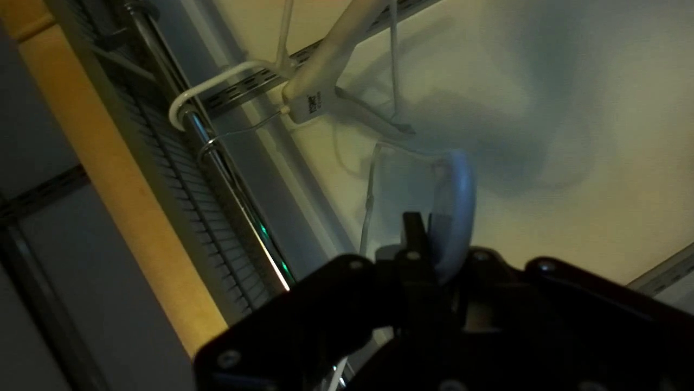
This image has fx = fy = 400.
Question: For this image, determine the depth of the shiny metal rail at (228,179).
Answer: 39.9 cm

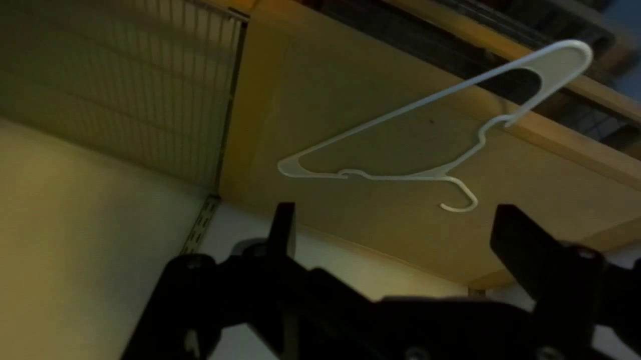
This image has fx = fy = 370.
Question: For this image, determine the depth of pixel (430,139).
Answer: 44.8 cm

